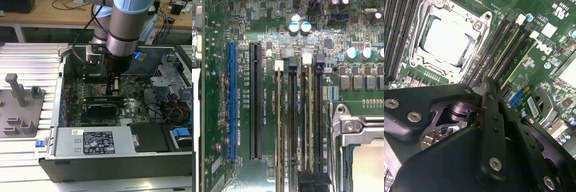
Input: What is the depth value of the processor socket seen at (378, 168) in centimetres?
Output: 20.8
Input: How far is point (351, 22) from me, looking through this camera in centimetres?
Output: 21.3
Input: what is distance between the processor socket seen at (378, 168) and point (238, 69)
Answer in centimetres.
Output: 13.4
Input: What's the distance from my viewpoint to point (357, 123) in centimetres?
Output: 21.1
